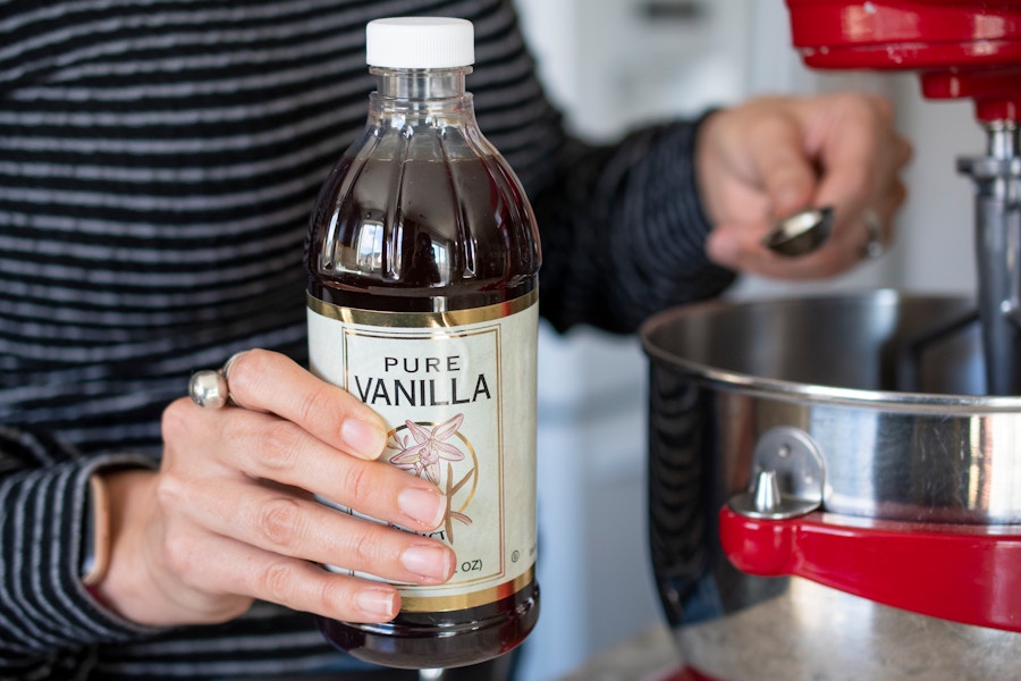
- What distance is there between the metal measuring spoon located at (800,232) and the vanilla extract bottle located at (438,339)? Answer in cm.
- About 24.9 centimetres.
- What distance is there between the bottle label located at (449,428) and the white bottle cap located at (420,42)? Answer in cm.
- About 11.2 centimetres.
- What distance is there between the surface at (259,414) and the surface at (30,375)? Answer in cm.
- About 20.5 centimetres.
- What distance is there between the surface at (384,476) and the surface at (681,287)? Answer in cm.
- About 39.3 centimetres.
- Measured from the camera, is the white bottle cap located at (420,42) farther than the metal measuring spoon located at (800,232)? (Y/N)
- N
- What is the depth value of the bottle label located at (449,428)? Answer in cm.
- I'd estimate 53.3 centimetres.
